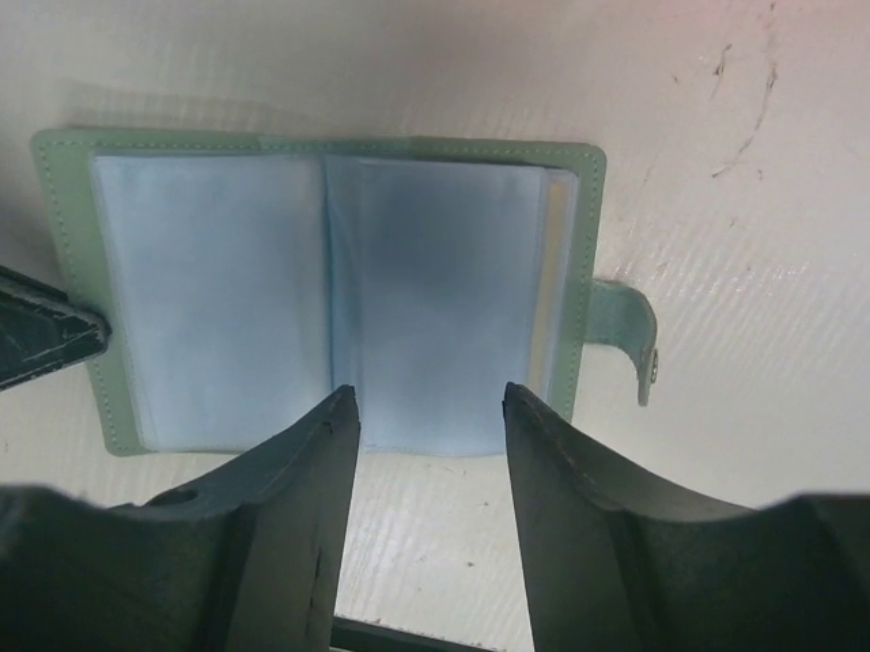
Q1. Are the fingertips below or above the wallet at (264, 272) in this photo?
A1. Below.

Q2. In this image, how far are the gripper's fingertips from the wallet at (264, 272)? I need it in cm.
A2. 6.3 cm.

